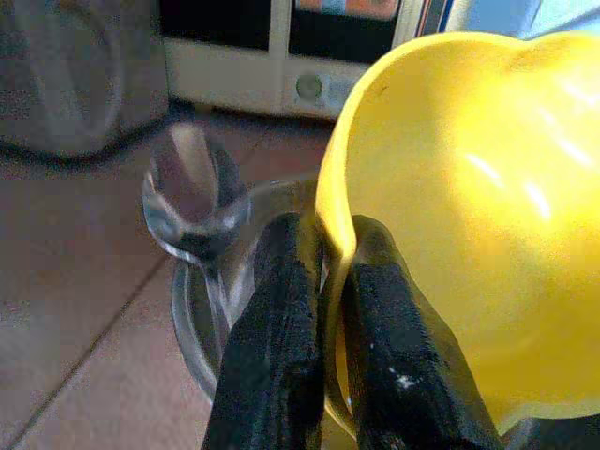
Input: Can you tell if the point at (459, 147) is more than 0.12 metres away from the camera?
Output: Yep.
Input: Can you tell if the point at (440, 175) is more than 0.09 metres away from the camera?
Output: Yep.
Input: Can you tell if the point at (286, 277) is more than 0.11 metres away from the camera?
Output: Nope.
Input: Can you tell if the point at (12, 71) is more than 0.4 metres away from the camera?
Output: Nope.
Input: Can you tell if the point at (540, 54) is more than 0.3 metres away from the camera?
Output: Nope.
Input: Can you tell if the point at (476, 252) is more than 0.33 metres away from the camera?
Output: Nope.
Input: How far does the point at (126, 101) sit from the point at (440, 175) (m)?
Output: About 0.207 metres.
Input: From this vantage point, how far off is the point at (126, 101) (m)?
Output: About 0.249 metres.
